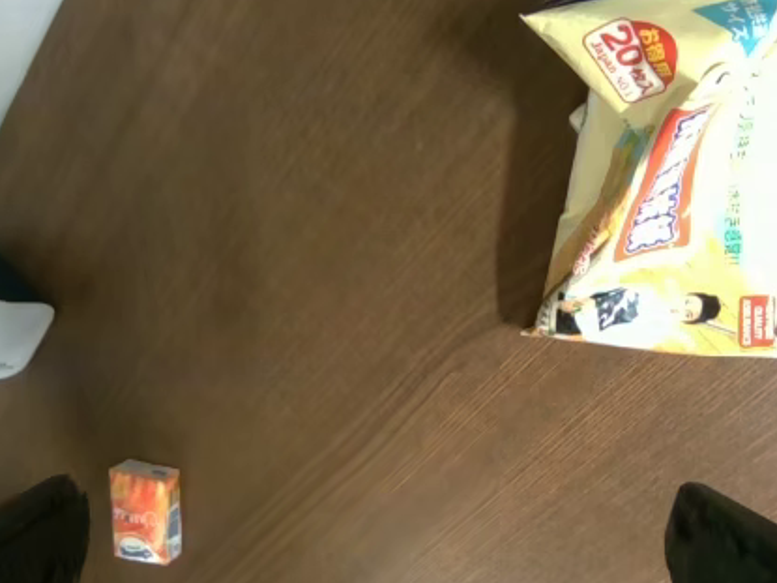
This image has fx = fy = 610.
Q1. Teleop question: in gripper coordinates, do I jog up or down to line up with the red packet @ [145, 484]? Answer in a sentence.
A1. To aim directly at the red packet @ [145, 484], the end effector must shift, in its own frame, down.

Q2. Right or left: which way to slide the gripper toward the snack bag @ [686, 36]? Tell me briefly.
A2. Confirmed: right.

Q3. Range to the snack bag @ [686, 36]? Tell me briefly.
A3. Maybe 24.1 centimeters.

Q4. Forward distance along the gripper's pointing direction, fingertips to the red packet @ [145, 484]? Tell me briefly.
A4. Roughly 30.2 centimeters.

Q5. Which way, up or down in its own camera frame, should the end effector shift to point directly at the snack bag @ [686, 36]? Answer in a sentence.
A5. It has to go up to point at the snack bag @ [686, 36].

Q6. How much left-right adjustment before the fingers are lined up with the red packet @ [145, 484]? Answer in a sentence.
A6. I'd say 18.6 centimeters to the left.

